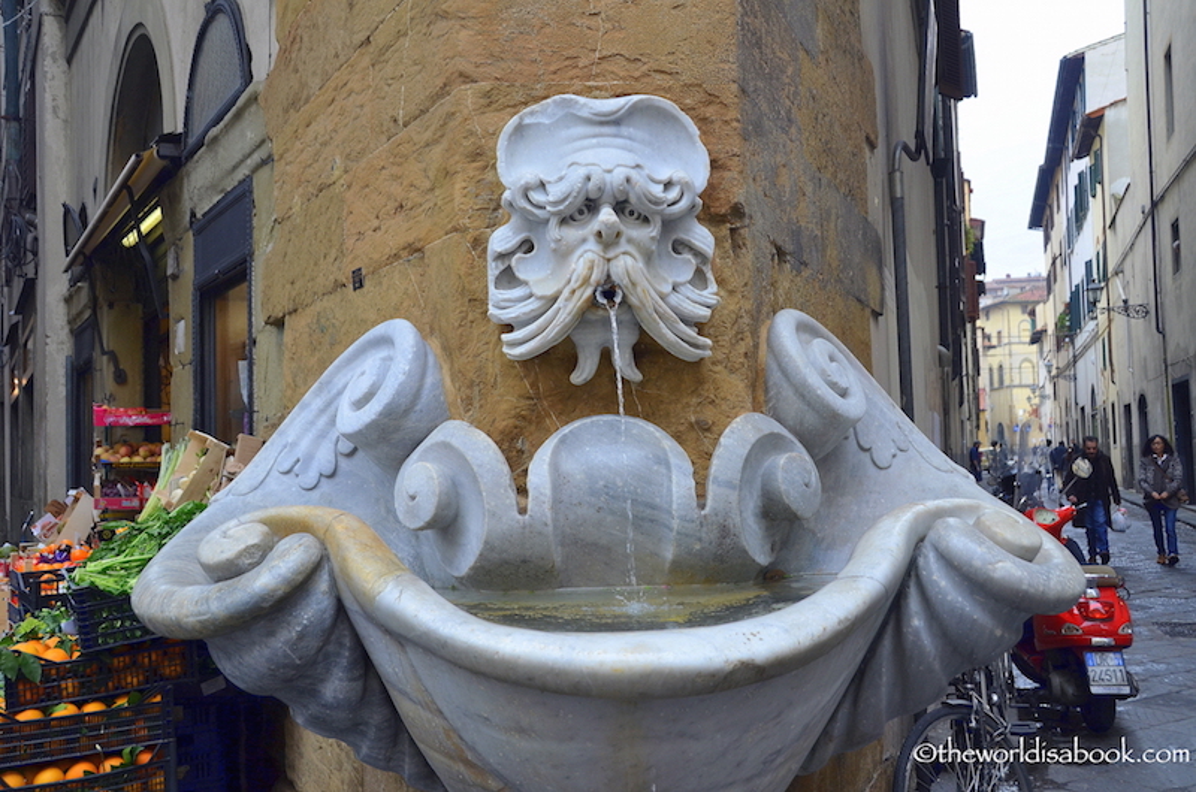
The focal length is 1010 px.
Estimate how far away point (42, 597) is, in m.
3.721
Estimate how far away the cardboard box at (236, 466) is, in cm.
371.9
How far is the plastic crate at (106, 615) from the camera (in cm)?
311.3
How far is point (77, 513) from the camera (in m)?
5.252
